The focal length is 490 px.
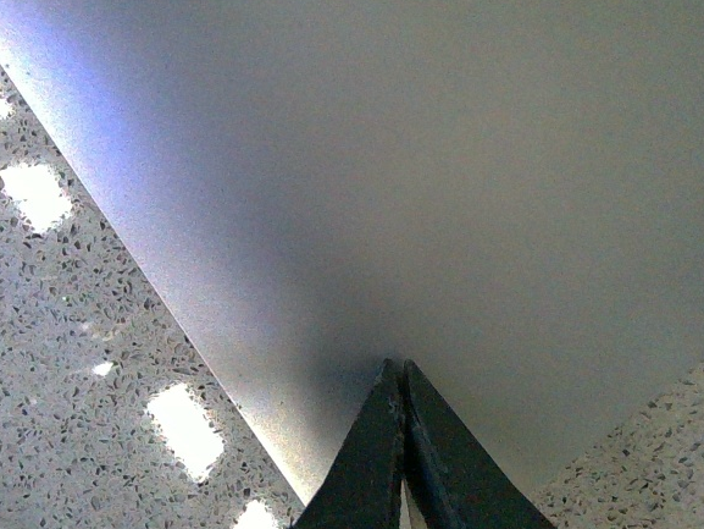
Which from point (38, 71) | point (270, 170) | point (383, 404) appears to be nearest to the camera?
point (383, 404)

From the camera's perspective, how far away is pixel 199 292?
135 millimetres

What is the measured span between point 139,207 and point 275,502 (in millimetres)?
98

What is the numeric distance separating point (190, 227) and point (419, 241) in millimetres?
62

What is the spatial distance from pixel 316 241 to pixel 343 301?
0.050ft

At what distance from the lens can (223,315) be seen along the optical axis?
0.439ft

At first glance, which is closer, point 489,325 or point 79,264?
point 489,325

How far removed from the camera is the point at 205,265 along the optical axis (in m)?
0.132

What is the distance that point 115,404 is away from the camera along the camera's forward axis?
0.152 m

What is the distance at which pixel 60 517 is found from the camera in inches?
6.10

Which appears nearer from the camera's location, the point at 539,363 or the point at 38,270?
the point at 539,363

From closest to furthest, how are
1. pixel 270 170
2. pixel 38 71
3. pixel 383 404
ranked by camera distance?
pixel 383 404
pixel 270 170
pixel 38 71

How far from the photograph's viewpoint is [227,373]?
13.9 centimetres

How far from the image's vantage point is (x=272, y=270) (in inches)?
4.78

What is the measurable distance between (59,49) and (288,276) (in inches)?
3.60

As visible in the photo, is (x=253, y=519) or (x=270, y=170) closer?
(x=270, y=170)

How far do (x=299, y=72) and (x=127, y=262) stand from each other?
7.9 cm

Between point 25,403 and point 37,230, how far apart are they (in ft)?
0.184

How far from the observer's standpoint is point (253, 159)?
0.117m

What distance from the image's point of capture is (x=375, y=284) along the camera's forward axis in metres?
0.112

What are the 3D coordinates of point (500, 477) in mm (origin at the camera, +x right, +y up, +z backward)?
(21, -30, -69)

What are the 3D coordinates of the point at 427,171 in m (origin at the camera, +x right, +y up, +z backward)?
(0.018, 0.022, -0.113)

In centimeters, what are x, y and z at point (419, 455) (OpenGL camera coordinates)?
(1.1, -3.1, -7.9)
